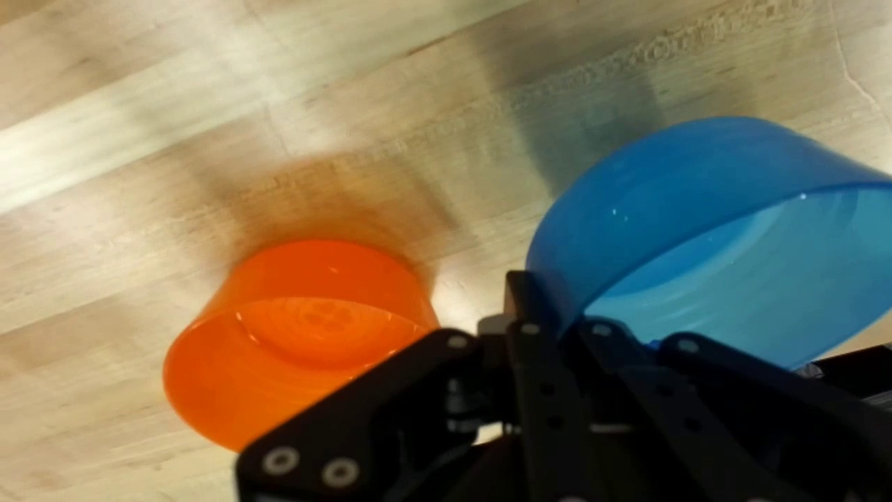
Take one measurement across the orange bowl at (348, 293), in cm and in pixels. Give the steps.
Real size ≈ 10.8 cm
Edges: (170, 401), (395, 260)
Size in pixels = √((395 − 170)² + (401 − 260)²) = 266 px
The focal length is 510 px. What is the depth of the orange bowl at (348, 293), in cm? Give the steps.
Distance from the camera = focal length × real size ÷ size in pixels = 510 × 10.8 ÷ 266 = 20.7 cm
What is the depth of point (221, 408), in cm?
22.7
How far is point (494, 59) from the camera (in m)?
0.176
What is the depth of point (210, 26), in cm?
16.3
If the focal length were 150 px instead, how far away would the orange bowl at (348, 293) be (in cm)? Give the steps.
Distance from the camera = focal length × real size ÷ size in pixels = 150 × 10.8 ÷ 266 = 6.1 cm
